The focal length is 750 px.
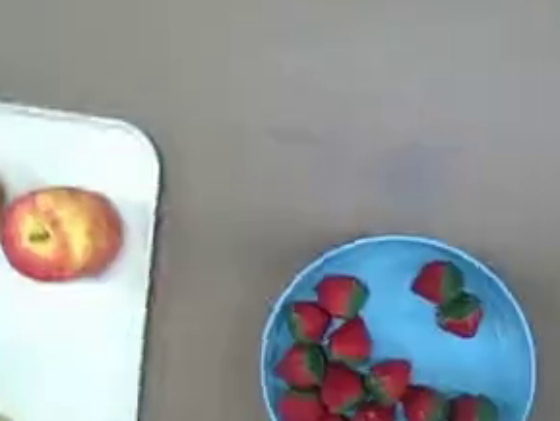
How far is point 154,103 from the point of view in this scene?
569 millimetres

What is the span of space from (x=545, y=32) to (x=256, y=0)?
0.203 m

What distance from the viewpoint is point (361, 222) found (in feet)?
1.793

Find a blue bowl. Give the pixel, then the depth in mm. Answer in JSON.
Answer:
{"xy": [392, 288], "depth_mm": 542}

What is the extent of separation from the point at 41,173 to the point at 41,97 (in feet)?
0.179

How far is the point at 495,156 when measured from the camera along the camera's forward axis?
1.722 feet

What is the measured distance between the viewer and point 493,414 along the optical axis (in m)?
0.513

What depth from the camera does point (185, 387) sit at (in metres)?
0.583

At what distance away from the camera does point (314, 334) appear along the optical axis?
0.529 meters

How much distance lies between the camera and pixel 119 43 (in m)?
0.570

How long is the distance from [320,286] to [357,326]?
39 mm

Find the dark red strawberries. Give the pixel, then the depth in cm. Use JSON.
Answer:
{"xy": [347, 388], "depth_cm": 52.7}

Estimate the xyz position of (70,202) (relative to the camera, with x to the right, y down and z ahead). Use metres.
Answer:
(-0.139, -0.004, 0.534)

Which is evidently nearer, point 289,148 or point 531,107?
point 531,107

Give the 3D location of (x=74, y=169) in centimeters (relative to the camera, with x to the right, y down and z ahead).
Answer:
(-14.8, -2.8, 58.3)

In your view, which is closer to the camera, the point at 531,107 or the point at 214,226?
the point at 531,107

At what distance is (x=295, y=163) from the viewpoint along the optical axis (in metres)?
0.553

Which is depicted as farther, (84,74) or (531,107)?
(84,74)

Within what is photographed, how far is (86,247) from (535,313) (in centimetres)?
32.0
